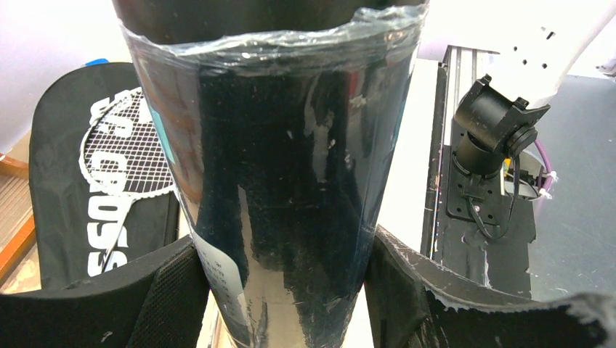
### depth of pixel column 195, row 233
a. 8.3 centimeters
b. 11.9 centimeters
a. 8.3 centimeters

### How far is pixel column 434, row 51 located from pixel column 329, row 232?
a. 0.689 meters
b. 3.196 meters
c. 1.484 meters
a. 0.689 meters

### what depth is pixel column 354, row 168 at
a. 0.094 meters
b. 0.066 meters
b. 0.066 meters

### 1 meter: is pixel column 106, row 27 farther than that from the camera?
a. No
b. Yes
a. No

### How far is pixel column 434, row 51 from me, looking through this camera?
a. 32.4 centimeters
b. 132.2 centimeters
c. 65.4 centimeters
c. 65.4 centimeters

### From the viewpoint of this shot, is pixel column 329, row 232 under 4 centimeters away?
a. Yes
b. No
b. No

